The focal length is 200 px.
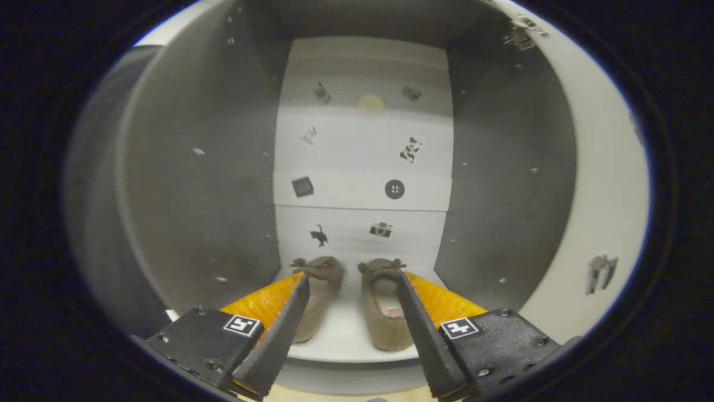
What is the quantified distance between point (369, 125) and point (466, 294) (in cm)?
37.4

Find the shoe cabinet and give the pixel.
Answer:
(200, 177)

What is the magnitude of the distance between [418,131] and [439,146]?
0.05 meters

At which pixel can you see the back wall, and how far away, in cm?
(363, 177), 34.4 cm

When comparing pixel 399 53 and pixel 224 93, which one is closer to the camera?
pixel 224 93

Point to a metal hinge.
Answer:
(600, 273)

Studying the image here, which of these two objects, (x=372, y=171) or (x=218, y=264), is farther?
(x=372, y=171)

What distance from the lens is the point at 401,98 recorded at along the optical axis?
31.8 centimetres

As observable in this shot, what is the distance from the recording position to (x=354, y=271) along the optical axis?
1.215 feet

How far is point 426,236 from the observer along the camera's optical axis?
1.209 ft

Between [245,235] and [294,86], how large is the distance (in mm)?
318

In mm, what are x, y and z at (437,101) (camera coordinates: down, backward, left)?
(-223, -319, -160)

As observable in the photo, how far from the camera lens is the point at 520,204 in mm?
173

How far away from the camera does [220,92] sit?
15.0 centimetres

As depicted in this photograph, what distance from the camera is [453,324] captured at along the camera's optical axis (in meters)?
0.07

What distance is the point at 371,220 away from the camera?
0.36 metres

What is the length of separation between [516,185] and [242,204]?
0.36 metres

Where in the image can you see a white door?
(606,208)

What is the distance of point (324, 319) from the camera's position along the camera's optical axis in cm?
23.7

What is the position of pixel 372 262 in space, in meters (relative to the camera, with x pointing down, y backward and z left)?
(0.131, -0.349, -0.030)

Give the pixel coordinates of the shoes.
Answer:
(379, 326)
